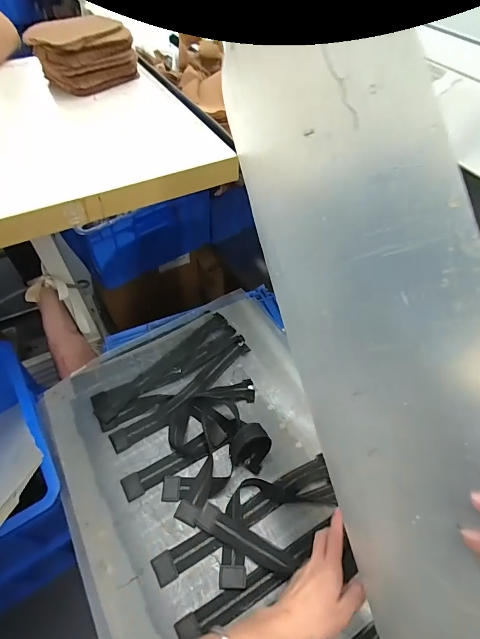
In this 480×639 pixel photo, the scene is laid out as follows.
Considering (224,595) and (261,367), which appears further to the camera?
(261,367)

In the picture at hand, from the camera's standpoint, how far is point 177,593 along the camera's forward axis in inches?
18.75

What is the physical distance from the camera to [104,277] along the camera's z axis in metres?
0.945

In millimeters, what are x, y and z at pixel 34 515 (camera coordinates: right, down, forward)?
(-316, 302, 560)

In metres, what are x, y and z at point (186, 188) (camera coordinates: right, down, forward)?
(-0.075, -0.186, 0.516)

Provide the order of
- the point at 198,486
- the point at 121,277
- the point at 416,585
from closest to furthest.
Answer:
the point at 416,585
the point at 198,486
the point at 121,277

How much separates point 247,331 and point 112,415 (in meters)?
0.293

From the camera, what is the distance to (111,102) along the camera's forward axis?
64.4 centimetres

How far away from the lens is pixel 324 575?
0.408m

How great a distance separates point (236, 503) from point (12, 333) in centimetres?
97.2

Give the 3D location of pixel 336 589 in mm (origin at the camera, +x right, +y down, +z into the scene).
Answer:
(107, 298, 401)

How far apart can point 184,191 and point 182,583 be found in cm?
53.3

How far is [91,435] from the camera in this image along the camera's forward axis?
604 millimetres

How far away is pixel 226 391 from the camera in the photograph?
25.34 inches

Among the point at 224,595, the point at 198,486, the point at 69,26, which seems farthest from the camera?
the point at 69,26

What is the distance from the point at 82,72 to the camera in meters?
0.614

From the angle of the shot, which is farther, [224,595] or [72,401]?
[72,401]

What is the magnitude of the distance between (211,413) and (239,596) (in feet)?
0.834

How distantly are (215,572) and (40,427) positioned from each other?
37.8 cm

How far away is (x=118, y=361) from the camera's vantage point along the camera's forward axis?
2.303 ft

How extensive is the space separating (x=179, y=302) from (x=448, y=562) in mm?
1072

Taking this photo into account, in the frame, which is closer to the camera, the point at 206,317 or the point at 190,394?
the point at 190,394

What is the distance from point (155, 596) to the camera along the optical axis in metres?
0.473
